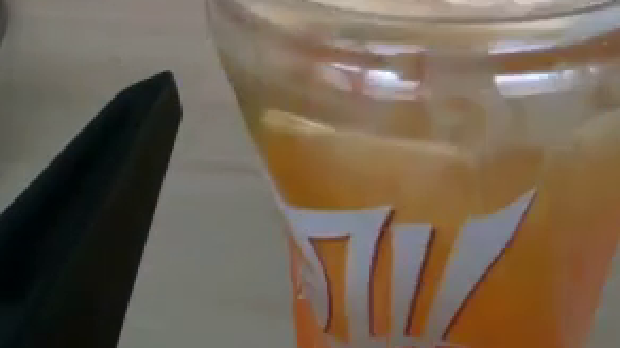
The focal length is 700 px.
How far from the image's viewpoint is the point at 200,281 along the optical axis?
0.28m

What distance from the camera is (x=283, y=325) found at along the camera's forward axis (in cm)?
26.0

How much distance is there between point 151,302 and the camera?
0.903 feet

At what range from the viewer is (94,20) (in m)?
0.47

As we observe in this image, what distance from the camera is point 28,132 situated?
372mm

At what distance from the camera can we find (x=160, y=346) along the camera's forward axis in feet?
0.85

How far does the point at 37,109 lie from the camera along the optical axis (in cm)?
39.0

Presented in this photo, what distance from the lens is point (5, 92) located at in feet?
1.34

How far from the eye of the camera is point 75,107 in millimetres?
385
